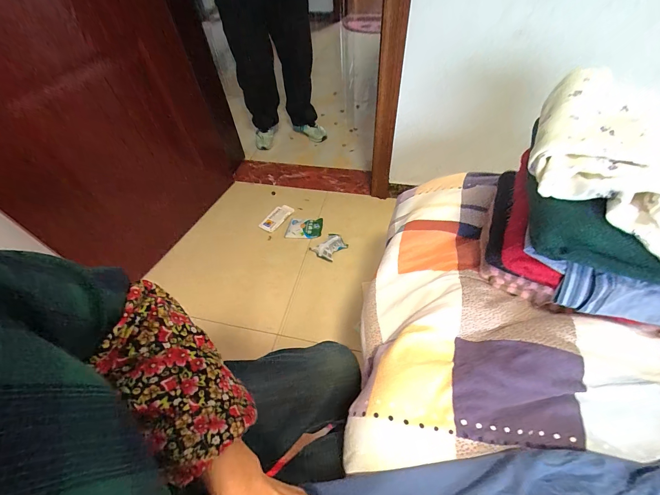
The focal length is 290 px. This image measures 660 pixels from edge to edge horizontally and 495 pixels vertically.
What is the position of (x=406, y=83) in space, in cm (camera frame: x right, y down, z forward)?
(28.8, -61.7, 110.2)

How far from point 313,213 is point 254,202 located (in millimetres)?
355

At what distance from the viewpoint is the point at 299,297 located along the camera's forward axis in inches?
45.39

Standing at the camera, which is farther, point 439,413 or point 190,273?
point 190,273

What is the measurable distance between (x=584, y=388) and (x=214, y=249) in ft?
4.156

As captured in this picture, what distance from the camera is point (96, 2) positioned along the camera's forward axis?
74.6 centimetres

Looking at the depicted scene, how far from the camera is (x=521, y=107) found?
1134 mm

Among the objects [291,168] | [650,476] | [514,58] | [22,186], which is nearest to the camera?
[650,476]

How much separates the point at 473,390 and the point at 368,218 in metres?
1.016

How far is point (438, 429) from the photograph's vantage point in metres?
0.351

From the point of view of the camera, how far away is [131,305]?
266 millimetres

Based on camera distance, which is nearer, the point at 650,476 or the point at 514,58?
the point at 650,476

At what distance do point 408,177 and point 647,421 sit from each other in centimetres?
112.9

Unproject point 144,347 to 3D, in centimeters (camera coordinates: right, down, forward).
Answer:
(-16.8, 9.0, 26.4)

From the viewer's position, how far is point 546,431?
1.218 ft

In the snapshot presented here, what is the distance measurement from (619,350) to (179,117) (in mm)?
1253

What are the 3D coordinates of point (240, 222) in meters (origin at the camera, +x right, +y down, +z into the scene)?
(-0.435, -0.122, 1.429)

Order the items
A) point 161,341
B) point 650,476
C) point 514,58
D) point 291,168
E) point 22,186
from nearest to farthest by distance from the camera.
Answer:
point 161,341, point 650,476, point 22,186, point 514,58, point 291,168

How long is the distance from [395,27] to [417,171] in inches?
22.41

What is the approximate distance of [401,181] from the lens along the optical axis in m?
1.370

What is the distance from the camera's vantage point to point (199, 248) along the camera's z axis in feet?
4.341

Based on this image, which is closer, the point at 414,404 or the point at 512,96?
the point at 414,404

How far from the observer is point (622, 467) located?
334mm
